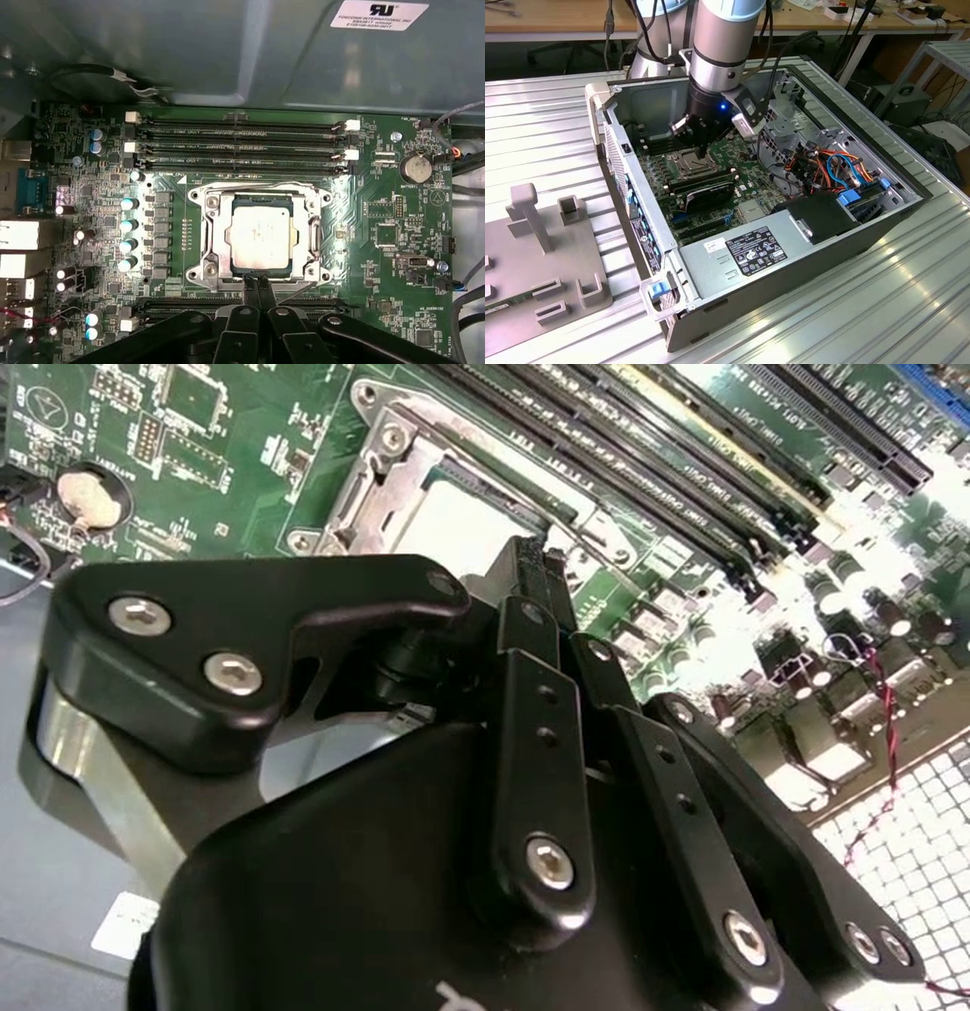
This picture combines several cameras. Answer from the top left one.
estimated 3D distance, the motherboard @ (394,228) to point (423,110): 89 millimeters
point (315,315) distance from the cpu @ (262,235): 68 millimeters
the motherboard @ (394,228) depth value: 221 millimeters
farther object (point (69,15) | point (53,106)): point (53,106)
d(point (69,15), point (58,196)): 131 millimeters
point (315,315) camera distance: 210 millimeters
